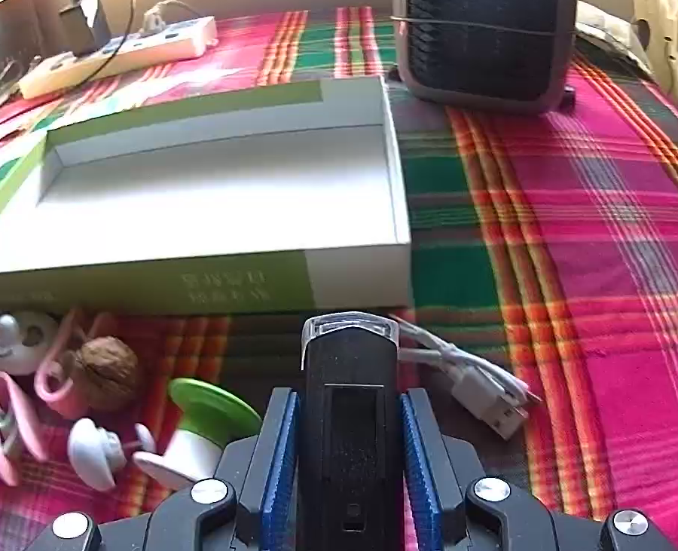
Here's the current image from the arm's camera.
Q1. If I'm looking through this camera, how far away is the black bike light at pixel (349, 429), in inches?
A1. Close to 4.2 inches.

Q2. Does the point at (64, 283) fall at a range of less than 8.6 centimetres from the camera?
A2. No

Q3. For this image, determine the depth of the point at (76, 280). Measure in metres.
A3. It's 0.176 metres away.

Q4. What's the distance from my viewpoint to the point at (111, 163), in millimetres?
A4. 290 millimetres from the camera.

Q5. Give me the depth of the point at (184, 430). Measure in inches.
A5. Depth: 5.2 inches.

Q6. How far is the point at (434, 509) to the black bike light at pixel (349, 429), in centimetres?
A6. I'd say 3.7 centimetres.

